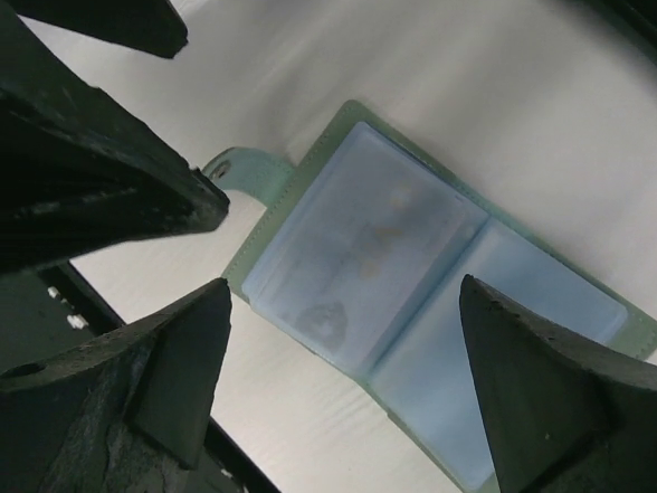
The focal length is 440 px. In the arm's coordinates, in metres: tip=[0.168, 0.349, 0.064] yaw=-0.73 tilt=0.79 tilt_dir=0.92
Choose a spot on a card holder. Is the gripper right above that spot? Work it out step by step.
Card holder: pixel (363, 246)
Spot straight below the gripper: (355, 266)
Gap right in the picture ~ 0.003 m
Gap up in the picture ~ 0.008 m
Picture right, in the arm's axes = (cos(yaw), sin(yaw)) = (cos(-0.73), sin(-0.73)) = (0.745, -0.667)
Picture up, in the arm's axes = (-sin(yaw), cos(yaw)) = (0.667, 0.745)
Move = gap right * picture right + gap up * picture up = 0.003 * (0.745, -0.667) + 0.008 * (0.667, 0.745) = (0.008, 0.004) m
New position = tip + move = (0.168, 0.349) + (0.008, 0.004) = (0.176, 0.353) m
Distance to move = sqrt(0.008**2 + 0.004**2) = 0.009 m
Lined up (within 0.02 m)? 0.009 < 0.02, so yes
